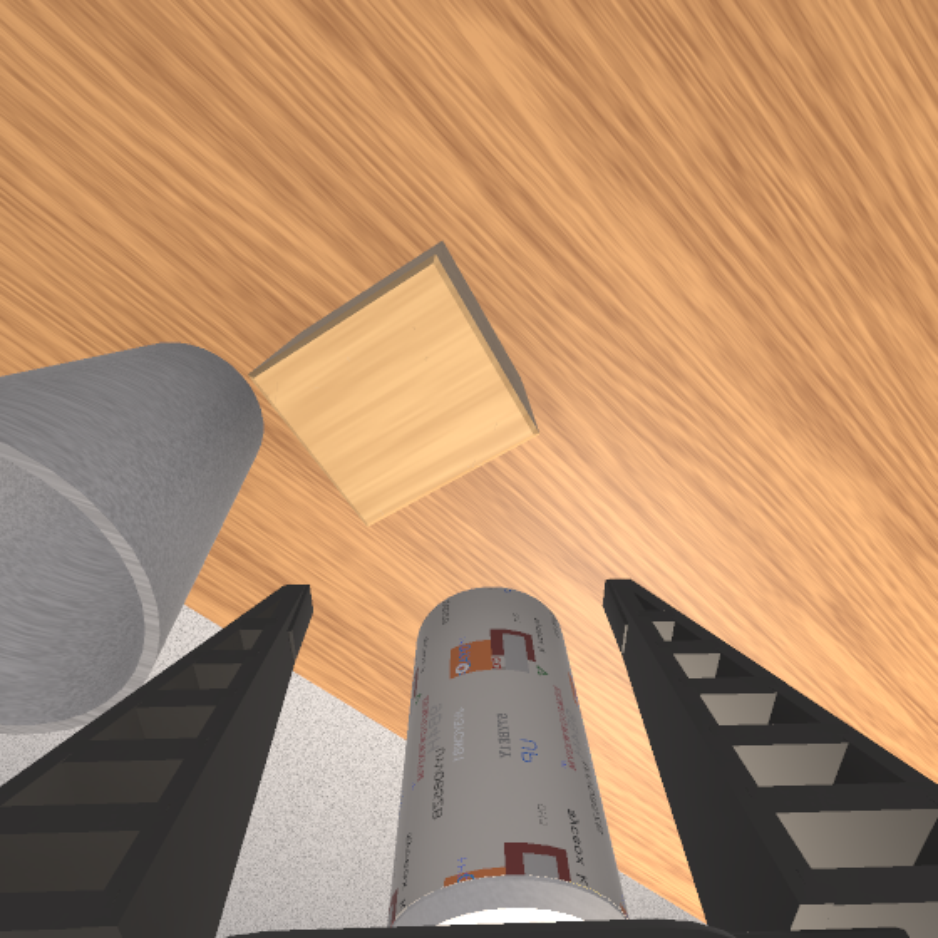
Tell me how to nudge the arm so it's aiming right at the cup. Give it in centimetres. 6.7 centimetres to the left, 2.6 centimetres up
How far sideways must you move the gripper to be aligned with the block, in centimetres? 1.4 centimetres to the left
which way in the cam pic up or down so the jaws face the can Down
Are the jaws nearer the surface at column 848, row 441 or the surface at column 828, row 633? The surface at column 848, row 441
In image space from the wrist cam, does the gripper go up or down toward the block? Up
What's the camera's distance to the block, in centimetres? Around 14.5 centimetres
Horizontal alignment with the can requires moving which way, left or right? Right
